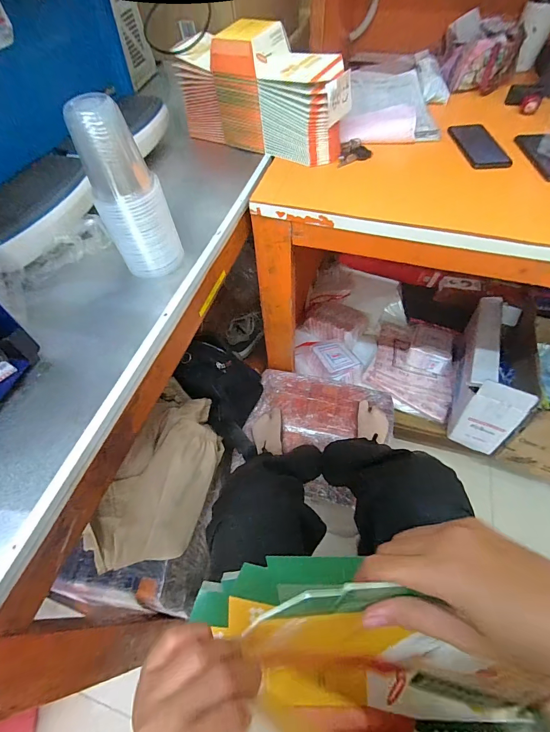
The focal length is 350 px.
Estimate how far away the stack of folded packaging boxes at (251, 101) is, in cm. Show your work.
Endpoints: (178, 84), (351, 84)
Real size ≈ 33.3 cm
Size in pixels = 351 - 178 = 173 px
Distance from the camera = focal length * real size / size in pixels = 350 * 33.3 / 173 = 67.4 cm
